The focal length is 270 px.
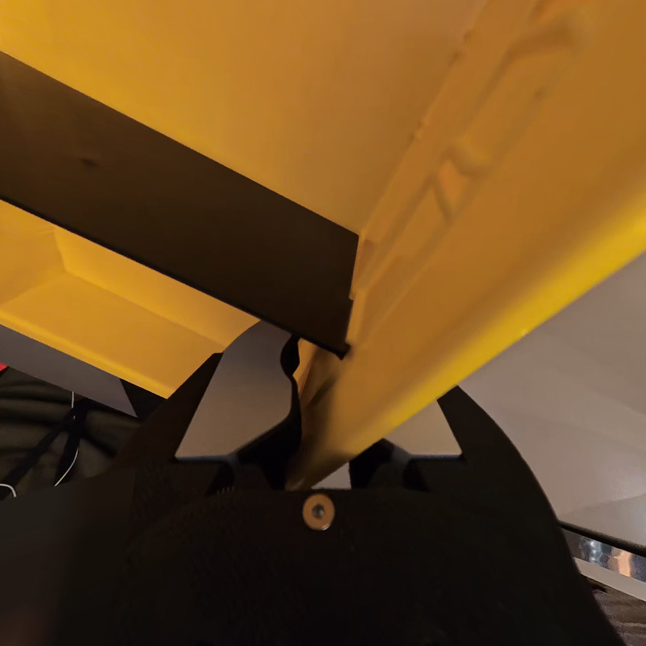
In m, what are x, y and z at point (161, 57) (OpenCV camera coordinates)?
(-0.065, -0.107, 0.109)

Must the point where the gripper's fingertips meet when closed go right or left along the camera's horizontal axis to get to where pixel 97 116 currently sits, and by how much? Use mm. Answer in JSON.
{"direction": "left", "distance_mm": 95}

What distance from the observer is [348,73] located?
0.319 feet

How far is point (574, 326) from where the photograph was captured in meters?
0.13

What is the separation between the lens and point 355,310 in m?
0.09

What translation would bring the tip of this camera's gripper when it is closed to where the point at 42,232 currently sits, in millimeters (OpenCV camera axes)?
(-173, -50, 24)

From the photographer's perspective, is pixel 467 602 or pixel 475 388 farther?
pixel 475 388

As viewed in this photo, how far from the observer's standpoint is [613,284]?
0.12 meters

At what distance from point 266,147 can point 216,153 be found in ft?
0.08

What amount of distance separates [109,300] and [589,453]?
1.166 ft

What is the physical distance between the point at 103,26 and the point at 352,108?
4.14 inches

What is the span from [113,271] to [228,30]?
0.509 ft

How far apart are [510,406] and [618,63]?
0.627ft

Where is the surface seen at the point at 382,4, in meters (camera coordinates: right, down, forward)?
(0.018, -0.099, 0.084)

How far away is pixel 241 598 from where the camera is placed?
41mm

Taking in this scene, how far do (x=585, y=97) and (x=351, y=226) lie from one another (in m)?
0.10

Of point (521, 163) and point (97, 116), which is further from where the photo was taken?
point (97, 116)

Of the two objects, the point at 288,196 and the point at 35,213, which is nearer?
the point at 35,213

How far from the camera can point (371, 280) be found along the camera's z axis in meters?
0.09

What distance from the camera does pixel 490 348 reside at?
0.133 ft

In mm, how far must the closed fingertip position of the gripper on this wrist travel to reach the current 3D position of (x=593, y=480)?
248

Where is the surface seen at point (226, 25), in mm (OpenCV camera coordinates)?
(-35, -108, 98)

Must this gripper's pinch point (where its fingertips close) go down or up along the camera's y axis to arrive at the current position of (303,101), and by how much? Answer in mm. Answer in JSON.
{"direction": "up", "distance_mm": 80}

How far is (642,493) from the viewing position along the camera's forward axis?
0.20 m

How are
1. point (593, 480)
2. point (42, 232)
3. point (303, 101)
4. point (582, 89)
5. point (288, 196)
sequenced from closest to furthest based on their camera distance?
point (582, 89) → point (303, 101) → point (288, 196) → point (42, 232) → point (593, 480)

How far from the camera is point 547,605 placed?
40 millimetres

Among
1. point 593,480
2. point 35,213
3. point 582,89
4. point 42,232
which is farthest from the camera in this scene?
point 593,480
